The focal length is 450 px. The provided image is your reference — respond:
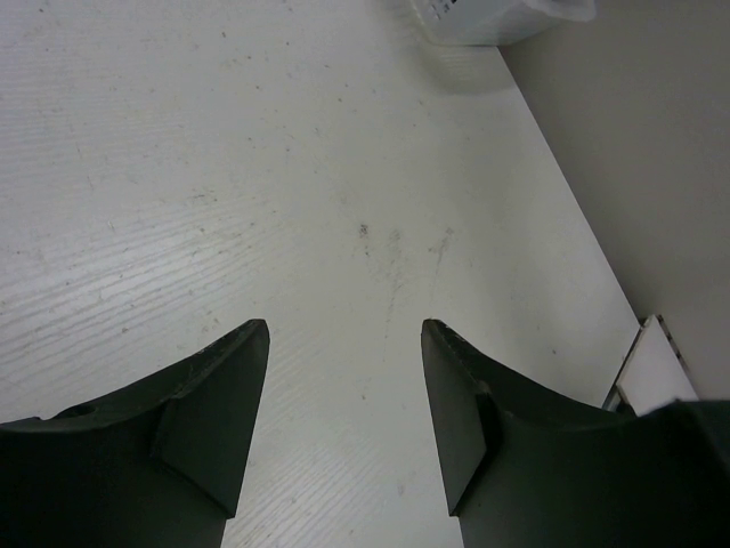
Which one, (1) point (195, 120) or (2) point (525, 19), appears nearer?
(1) point (195, 120)

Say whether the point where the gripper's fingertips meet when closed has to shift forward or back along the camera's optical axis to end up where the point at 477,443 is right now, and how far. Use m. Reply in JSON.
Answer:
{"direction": "back", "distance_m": 0.067}

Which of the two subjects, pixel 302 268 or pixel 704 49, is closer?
pixel 302 268

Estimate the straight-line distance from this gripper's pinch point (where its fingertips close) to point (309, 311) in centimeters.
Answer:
12.5

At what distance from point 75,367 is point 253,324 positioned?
0.341 ft

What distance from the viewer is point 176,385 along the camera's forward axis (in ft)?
0.293

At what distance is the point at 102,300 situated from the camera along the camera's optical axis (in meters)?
0.202

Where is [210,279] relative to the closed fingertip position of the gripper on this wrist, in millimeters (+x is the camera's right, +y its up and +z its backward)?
(-74, 17, -89)

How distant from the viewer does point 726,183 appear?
518 mm

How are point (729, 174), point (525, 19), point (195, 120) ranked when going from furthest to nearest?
point (729, 174), point (525, 19), point (195, 120)

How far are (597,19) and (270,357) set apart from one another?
1.906 feet

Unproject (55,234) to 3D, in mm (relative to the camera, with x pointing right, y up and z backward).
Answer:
(-136, 21, -199)

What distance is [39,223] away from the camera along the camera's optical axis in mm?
196

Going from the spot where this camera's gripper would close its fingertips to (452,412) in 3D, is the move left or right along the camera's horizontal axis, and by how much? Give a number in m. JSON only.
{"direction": "right", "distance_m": 0.027}

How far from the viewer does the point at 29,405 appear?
0.175 metres

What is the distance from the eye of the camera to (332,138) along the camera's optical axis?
1.081 ft

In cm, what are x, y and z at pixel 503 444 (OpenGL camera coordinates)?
(2.3, -2.5, -6.8)

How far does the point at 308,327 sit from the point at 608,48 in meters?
0.539

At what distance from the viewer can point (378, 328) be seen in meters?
0.302

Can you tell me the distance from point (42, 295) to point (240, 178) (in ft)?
0.403

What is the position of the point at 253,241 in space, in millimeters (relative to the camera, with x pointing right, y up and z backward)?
(-60, 23, -261)

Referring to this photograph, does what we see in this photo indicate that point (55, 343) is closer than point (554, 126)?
Yes

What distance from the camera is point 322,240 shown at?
294 millimetres

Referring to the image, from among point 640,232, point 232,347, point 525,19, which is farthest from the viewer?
point 640,232

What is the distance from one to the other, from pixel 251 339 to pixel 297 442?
13.1 cm

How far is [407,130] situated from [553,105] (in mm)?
327

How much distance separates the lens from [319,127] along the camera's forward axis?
324 mm
